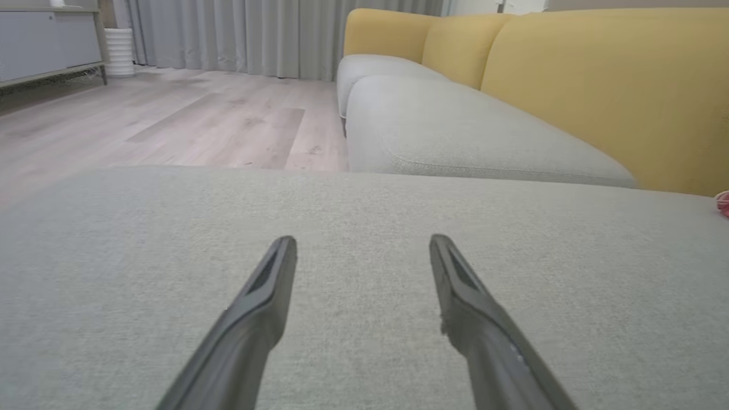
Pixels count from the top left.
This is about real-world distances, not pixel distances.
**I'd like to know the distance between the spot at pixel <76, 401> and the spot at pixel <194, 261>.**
about 10.8 cm

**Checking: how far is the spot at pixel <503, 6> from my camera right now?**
about 209.0 cm

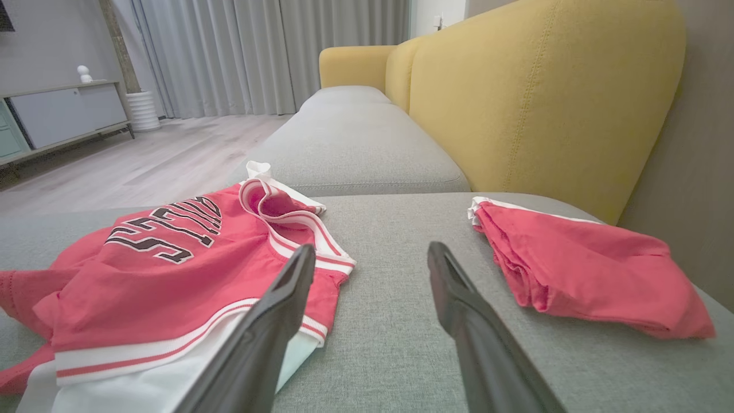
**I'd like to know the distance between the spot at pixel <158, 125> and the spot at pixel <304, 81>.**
about 158.4 cm

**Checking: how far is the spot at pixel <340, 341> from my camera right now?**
about 20.0 cm

